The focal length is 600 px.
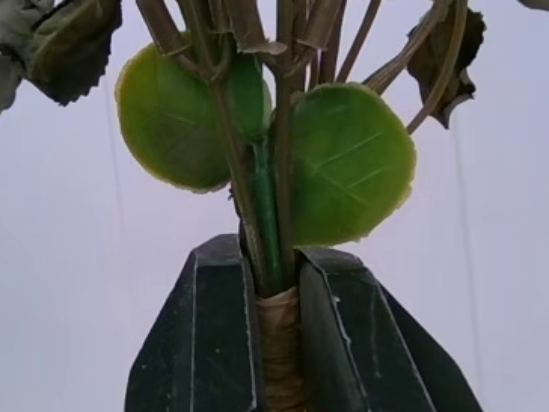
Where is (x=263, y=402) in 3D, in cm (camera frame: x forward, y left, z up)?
(6.3, 0.1, -2.1)

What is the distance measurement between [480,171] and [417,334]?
0.539 m

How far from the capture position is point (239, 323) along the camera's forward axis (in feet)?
0.236

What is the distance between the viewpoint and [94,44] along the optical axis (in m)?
0.111

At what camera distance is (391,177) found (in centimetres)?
10.0

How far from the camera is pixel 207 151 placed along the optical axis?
0.318 feet

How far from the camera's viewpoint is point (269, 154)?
96 mm

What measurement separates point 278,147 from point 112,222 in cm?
61.7

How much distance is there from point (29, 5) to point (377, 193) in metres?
0.084

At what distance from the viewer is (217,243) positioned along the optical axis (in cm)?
9.5

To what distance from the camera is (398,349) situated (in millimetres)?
70

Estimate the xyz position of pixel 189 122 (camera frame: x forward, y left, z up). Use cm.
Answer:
(9.6, 1.4, 1.3)

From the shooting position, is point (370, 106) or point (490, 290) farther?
point (490, 290)

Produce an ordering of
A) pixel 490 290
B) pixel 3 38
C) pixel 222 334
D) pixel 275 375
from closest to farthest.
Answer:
pixel 222 334
pixel 275 375
pixel 3 38
pixel 490 290

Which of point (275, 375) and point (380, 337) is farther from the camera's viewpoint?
point (275, 375)

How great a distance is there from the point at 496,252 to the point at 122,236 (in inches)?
15.67

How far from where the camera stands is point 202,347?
6.7 centimetres

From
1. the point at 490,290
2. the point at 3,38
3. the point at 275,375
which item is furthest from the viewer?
the point at 490,290

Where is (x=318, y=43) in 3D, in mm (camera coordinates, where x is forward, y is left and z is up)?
(95, -7, 26)

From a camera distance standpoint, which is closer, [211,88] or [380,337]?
[380,337]

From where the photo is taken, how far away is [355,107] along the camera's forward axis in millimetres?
97

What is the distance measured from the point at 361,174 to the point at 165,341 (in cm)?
4.4

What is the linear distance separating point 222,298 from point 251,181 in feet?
0.082
